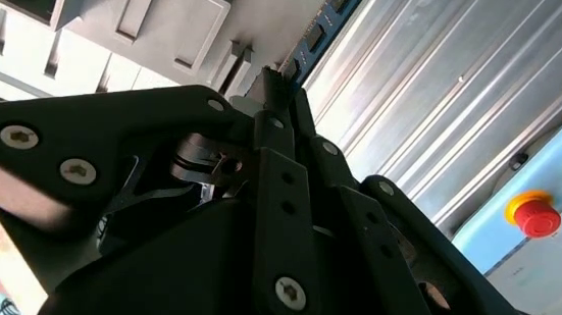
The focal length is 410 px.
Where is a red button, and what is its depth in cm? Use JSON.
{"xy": [537, 214], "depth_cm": 30.3}
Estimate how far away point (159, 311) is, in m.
0.061
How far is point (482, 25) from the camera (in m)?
0.283
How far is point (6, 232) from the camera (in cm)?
7.0
